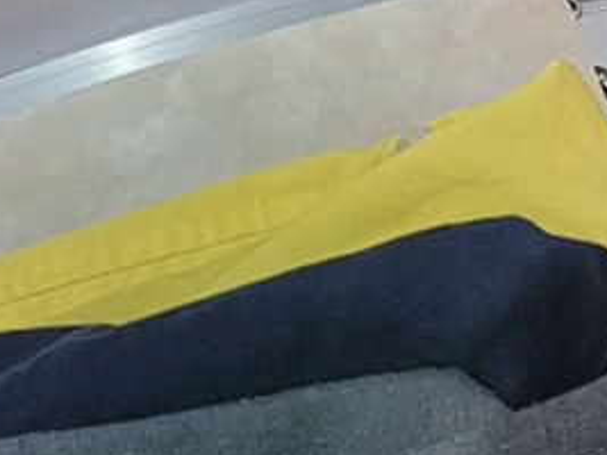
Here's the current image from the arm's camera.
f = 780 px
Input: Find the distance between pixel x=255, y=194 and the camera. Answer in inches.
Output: I'd say 7.5 inches.
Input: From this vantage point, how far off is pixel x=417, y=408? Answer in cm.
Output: Its depth is about 9.7 centimetres.
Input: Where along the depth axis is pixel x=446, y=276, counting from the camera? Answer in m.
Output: Approximately 0.102 metres.
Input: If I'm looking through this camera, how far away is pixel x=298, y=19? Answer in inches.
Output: Roughly 8.6 inches.
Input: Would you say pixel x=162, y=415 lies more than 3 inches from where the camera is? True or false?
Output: true
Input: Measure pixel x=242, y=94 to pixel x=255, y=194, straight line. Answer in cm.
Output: Roughly 3.1 centimetres.
